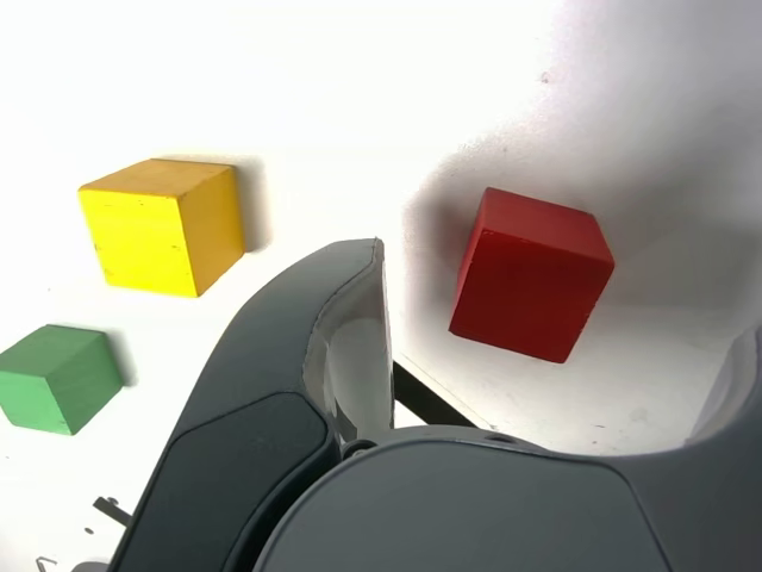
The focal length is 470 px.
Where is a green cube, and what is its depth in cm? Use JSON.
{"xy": [56, 377], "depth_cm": 22.8}
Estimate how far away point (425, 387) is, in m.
0.22
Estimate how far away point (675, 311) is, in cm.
17.7
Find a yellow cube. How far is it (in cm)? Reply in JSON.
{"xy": [164, 225], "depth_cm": 16.1}
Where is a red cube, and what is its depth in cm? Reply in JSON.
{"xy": [529, 275], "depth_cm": 14.0}
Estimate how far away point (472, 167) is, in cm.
16.8
